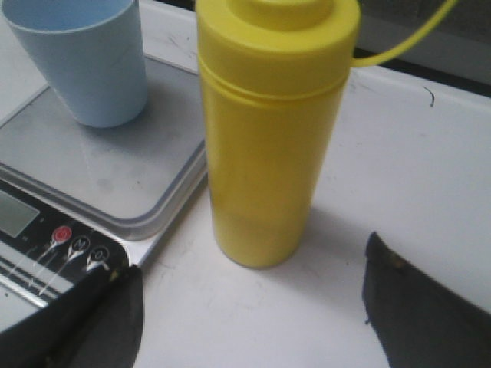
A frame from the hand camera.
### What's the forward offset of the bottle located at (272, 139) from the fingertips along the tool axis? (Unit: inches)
2.0 in

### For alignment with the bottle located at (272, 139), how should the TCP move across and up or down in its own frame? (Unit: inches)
0.3 in to the right / 1.2 in up

